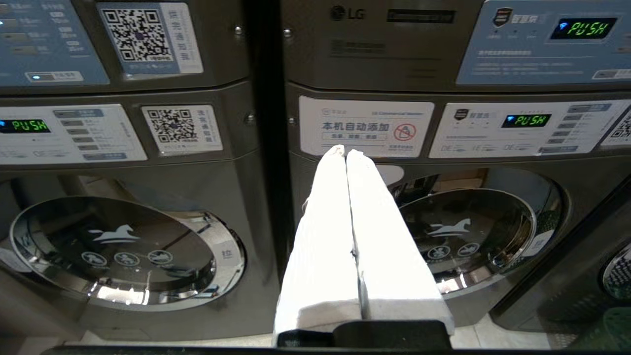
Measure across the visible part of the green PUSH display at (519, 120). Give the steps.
Physical size ≈ 6.8 cm
Endpoints: (503, 121), (548, 120)
Size in pixels = √((548 − 503)² + (121 − 120)²) = 45 px
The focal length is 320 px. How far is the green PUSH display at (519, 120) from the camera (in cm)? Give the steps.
Depth = focal length × physical size ÷ size in pixels = 320 × 6.8 ÷ 45 = 48.4 cm
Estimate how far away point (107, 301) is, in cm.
83.0
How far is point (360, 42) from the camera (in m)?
0.383
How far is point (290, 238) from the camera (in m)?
0.784
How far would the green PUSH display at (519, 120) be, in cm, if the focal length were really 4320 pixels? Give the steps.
Depth = focal length × physical size ÷ size in pixels = 4320 × 6.8 ÷ 45 = 652.8 cm
